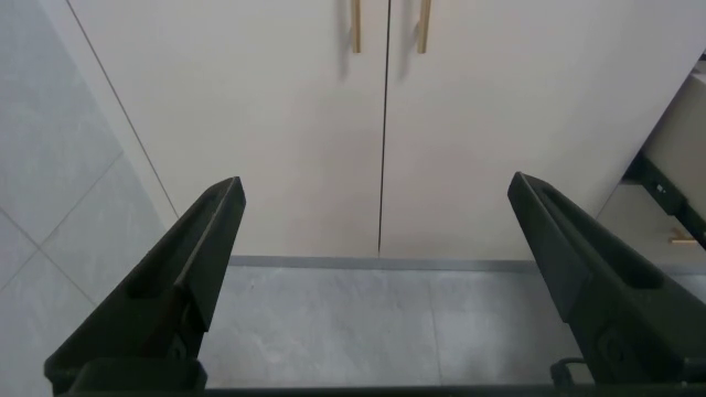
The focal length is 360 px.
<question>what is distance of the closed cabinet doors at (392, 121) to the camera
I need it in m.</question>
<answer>It's 0.561 m away.</answer>
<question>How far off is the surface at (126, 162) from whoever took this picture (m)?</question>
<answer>0.626 m.</answer>
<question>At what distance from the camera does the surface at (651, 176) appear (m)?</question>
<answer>Somewhere near 0.570 m.</answer>
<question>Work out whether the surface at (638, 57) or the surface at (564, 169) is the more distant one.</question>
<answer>It would be the surface at (564, 169).</answer>
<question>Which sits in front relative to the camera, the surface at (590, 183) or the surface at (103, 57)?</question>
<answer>The surface at (103, 57) is nearer the lens.</answer>
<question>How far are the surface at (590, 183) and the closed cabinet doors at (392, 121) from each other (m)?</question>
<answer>I get 0.376 m.</answer>
